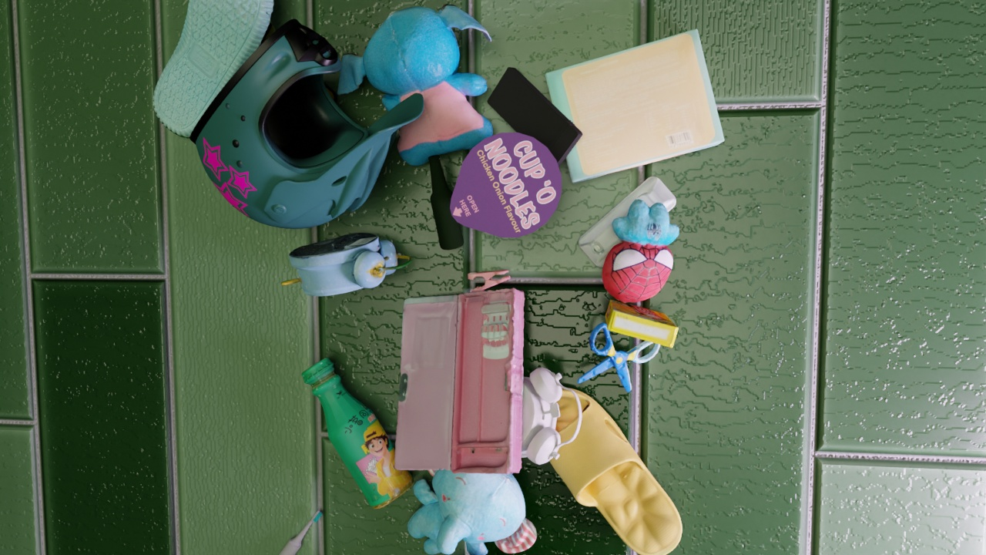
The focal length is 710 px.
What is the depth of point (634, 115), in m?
0.868
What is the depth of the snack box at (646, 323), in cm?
85.7
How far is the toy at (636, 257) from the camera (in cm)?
88.7
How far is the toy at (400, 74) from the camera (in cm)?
90.8
